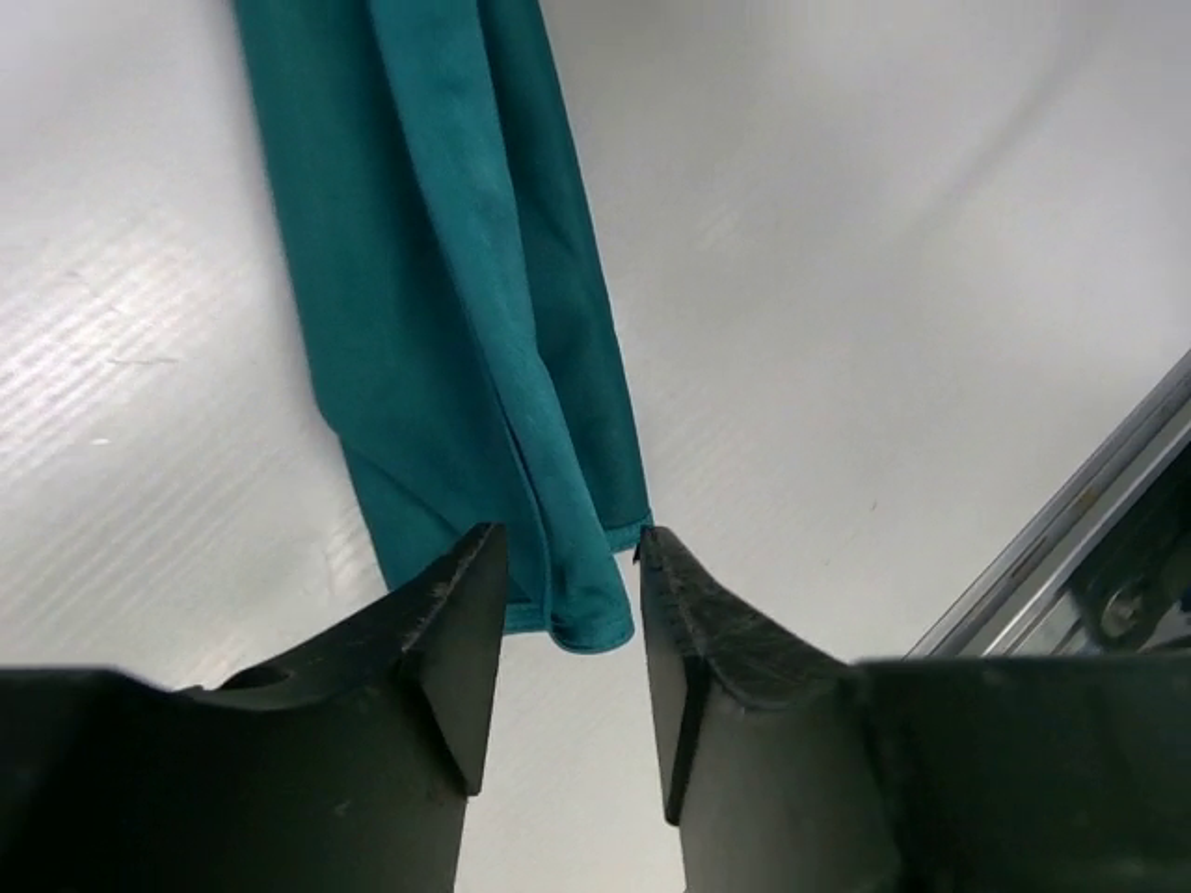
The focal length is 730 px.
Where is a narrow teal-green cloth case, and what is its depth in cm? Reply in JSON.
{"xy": [423, 166], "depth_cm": 16.6}
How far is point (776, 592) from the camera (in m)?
0.281
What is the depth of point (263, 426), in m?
0.195
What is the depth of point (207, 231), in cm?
17.9
